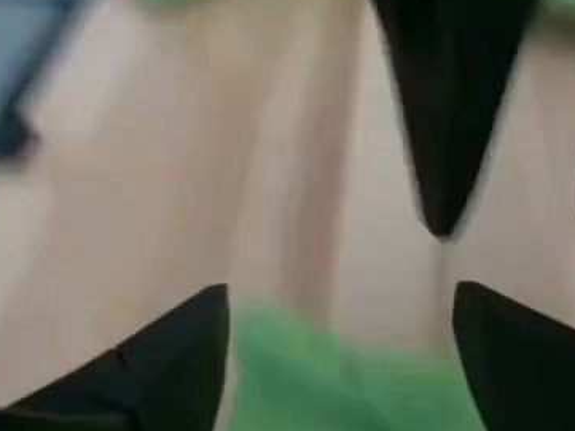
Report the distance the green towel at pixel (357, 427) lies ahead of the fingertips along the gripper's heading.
About 49 millimetres

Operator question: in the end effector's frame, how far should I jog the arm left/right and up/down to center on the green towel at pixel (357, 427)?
Right by 13 millimetres, down by 78 millimetres

